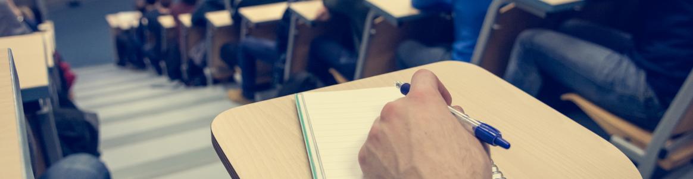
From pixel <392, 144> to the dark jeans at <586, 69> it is 4 ft.
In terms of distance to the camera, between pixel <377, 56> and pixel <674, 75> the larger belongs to pixel <377, 56>.
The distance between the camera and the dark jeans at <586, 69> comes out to 7 ft.
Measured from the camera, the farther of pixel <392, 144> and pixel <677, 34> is pixel <677, 34>.
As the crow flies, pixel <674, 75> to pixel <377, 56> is 4 ft.
